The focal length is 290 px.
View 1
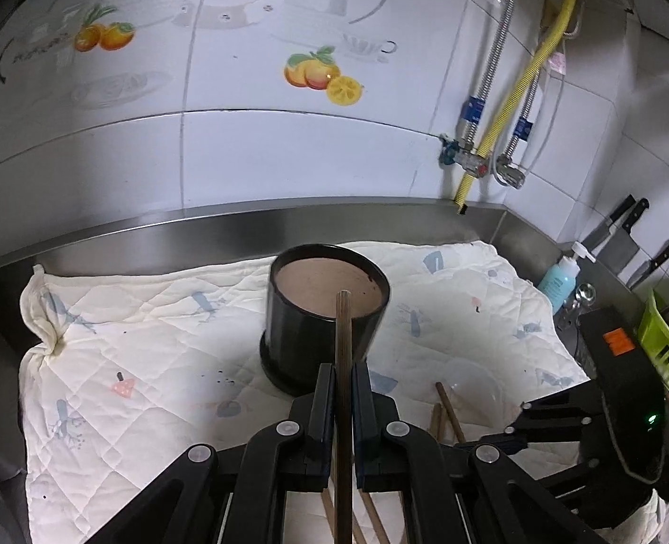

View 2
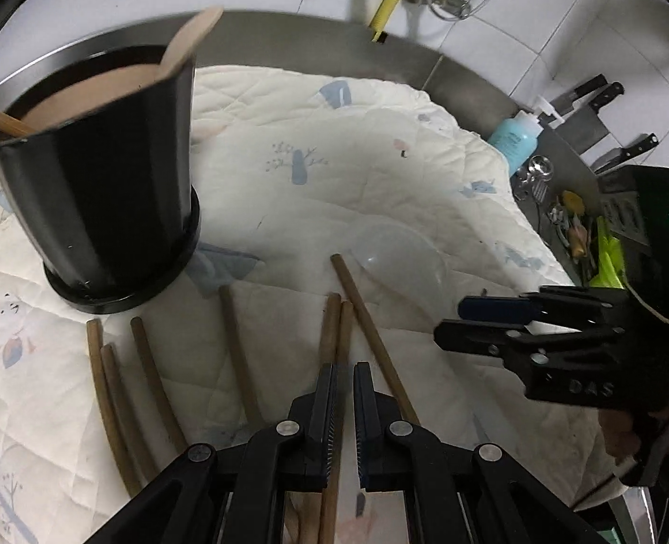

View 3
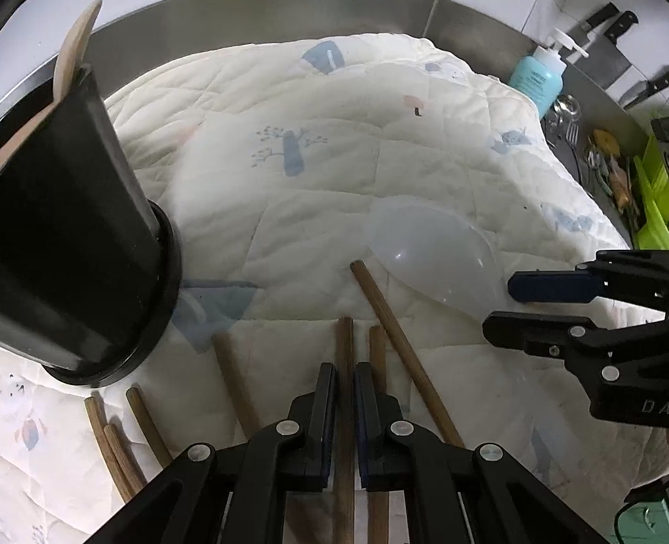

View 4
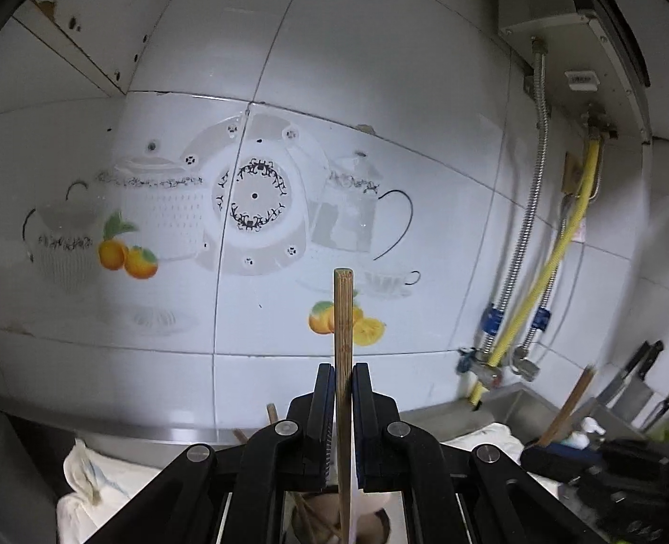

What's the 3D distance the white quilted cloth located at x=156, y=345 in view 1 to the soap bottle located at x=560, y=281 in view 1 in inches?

26.3 inches

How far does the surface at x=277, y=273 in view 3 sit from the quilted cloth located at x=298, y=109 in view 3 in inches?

6.0 inches

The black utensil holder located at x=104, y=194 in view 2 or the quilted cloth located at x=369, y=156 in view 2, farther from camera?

the quilted cloth

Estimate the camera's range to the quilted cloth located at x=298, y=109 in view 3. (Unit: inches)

8.4 inches

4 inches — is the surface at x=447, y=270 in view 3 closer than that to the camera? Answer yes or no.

no

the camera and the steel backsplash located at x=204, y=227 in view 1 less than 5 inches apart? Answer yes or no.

no

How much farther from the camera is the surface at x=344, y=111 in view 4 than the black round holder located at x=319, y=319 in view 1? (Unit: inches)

2.1 inches

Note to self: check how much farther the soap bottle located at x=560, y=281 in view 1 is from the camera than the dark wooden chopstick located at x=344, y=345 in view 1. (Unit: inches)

12.8 inches

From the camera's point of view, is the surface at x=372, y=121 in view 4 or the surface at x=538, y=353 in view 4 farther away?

the surface at x=538, y=353 in view 4

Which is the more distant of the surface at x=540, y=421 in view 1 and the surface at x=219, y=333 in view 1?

the surface at x=219, y=333 in view 1

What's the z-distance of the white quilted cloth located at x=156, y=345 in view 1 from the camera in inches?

10.5 inches

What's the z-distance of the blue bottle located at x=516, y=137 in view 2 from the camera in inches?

13.7 inches

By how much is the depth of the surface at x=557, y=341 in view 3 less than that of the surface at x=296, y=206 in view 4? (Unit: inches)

7.1 inches

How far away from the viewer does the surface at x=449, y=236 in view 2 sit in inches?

9.7 inches

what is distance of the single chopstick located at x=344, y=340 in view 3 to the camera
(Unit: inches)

5.2 inches

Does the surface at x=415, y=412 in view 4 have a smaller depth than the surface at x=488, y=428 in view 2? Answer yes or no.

no

